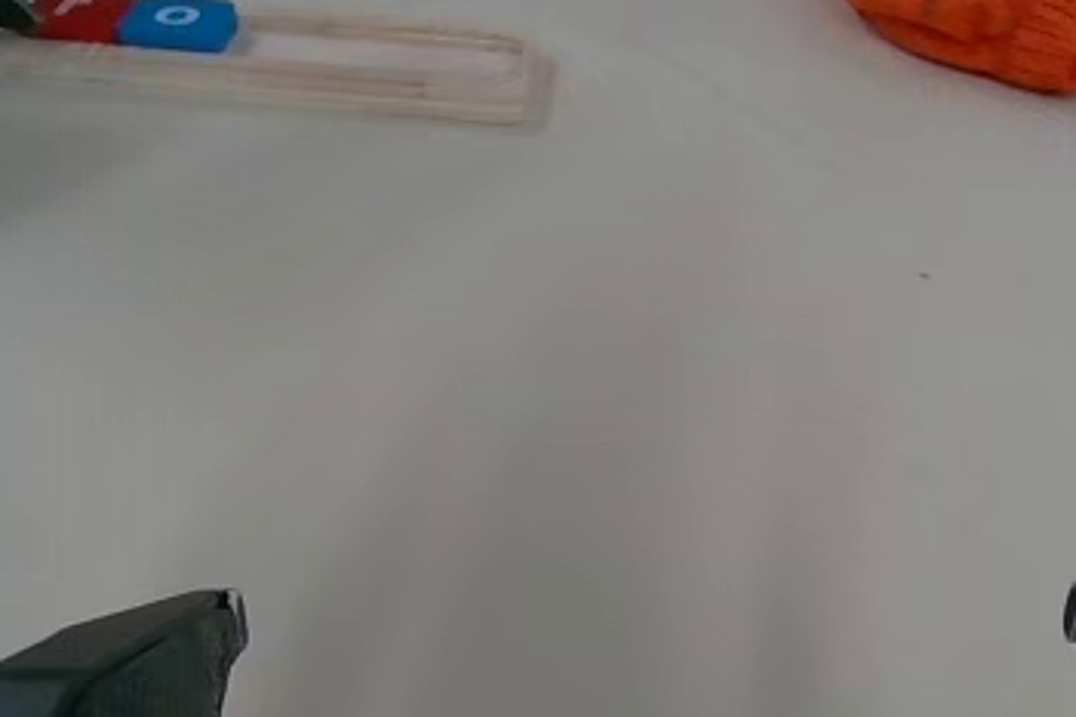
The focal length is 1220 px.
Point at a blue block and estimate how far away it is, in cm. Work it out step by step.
Position in the image: (167, 23)
Edge pixels: (125, 19), (238, 27)
Apparent span = sqrt((238 - 125)^2 + (27 - 19)^2) = 113 px
Actual span ≈ 3.4 cm
Distance from the camera = focal length * actual span / apparent span = 1220 * 3.4 / 113 = 36.7 cm
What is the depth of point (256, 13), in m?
0.407
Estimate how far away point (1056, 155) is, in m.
0.408
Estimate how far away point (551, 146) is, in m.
0.380
